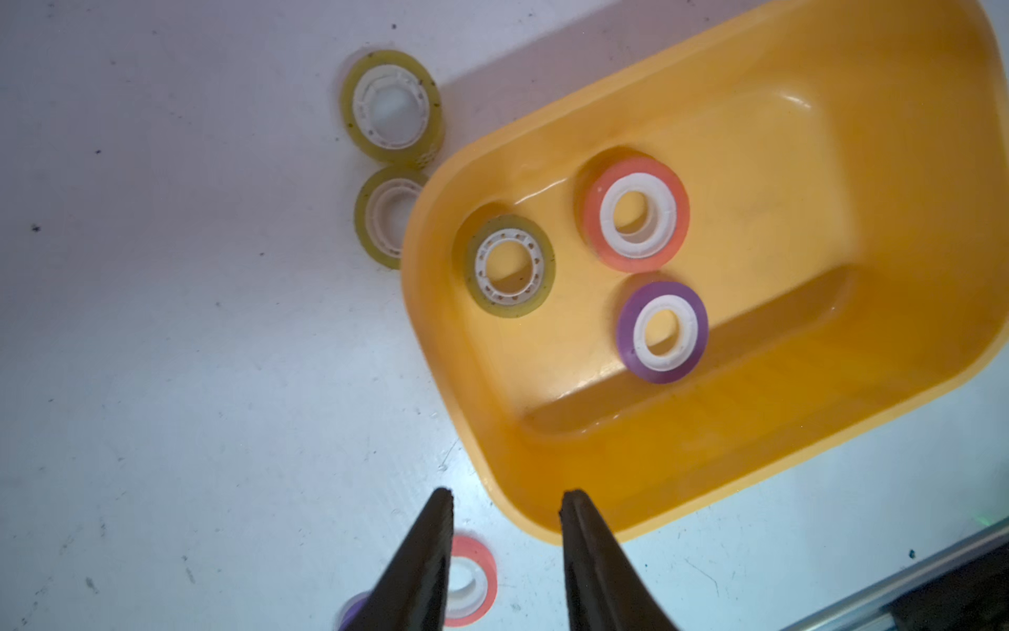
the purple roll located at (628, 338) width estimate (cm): 5.3
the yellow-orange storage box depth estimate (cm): 19.1
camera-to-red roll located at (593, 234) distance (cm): 18.1
